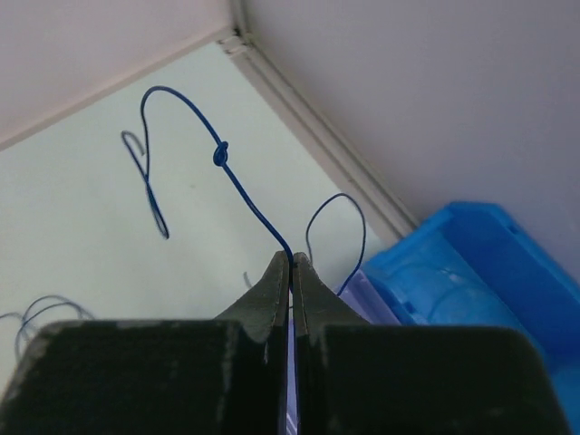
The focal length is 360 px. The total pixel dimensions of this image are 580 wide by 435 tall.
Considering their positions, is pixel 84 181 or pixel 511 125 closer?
pixel 511 125

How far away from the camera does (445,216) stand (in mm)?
428

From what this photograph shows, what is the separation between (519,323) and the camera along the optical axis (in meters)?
0.428

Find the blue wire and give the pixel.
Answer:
(237,186)

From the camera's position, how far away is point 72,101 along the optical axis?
23.01 inches

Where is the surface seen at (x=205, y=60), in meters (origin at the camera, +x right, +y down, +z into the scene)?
(-0.155, -0.278, 0.613)

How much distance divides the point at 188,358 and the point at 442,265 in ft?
1.555

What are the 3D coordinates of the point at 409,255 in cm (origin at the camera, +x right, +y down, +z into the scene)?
(15.1, 4.6, 46.5)

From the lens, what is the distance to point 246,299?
9.4cm

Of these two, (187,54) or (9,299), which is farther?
(187,54)

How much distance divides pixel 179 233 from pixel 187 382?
0.486 m

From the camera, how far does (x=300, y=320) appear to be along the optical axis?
0.082 m

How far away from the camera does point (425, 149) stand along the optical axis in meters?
0.427

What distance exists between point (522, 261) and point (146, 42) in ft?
2.071

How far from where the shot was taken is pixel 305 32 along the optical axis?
509 mm

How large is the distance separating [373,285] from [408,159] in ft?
0.614

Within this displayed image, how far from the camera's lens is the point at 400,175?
511 mm

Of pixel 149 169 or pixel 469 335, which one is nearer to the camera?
pixel 469 335
